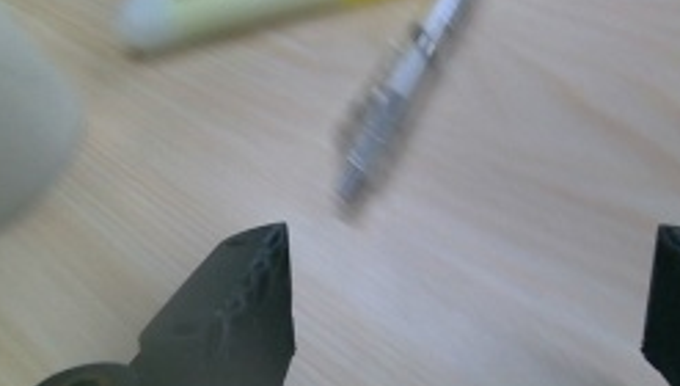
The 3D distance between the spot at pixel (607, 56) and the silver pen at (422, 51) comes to 5.6 centimeters.
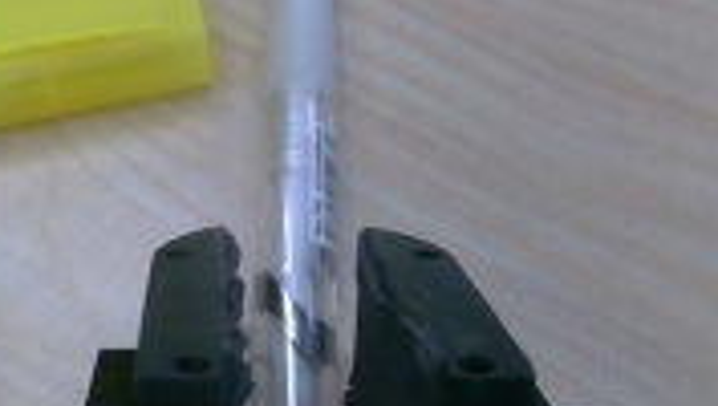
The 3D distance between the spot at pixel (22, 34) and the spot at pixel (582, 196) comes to 9.0 centimeters.
